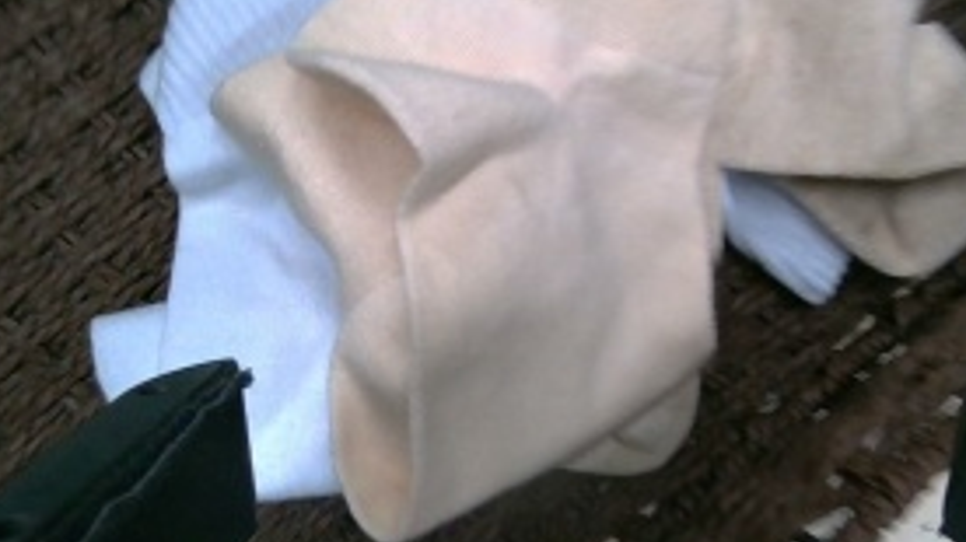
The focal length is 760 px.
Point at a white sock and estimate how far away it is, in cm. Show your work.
Position in the image: (775, 232)
Edge pixels: (754, 258), (803, 209)
Size in the image = sqrt((803 - 754)**2 + (258 - 209)**2) = 69 px
True size ~ 1.8 cm
Depth = focal length * true size / size in the image = 760 * 1.8 / 69 = 19.8 cm
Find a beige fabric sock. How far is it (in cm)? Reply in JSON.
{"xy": [477, 117], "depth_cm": 15.1}
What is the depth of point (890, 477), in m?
0.157
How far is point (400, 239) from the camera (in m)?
0.144
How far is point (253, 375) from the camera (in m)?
0.177
